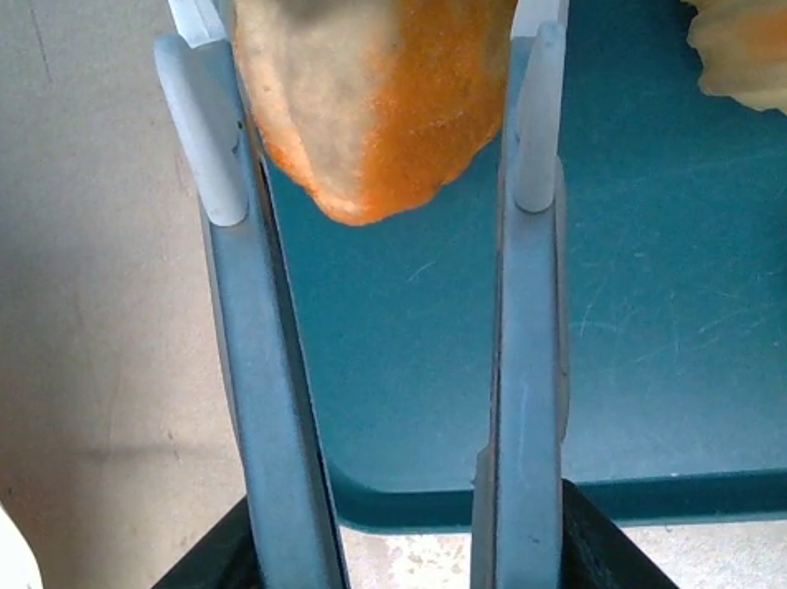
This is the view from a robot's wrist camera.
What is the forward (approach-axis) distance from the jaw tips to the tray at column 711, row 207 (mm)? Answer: 112 mm
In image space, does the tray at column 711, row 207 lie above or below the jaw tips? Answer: above
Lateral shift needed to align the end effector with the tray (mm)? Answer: right: 88 mm
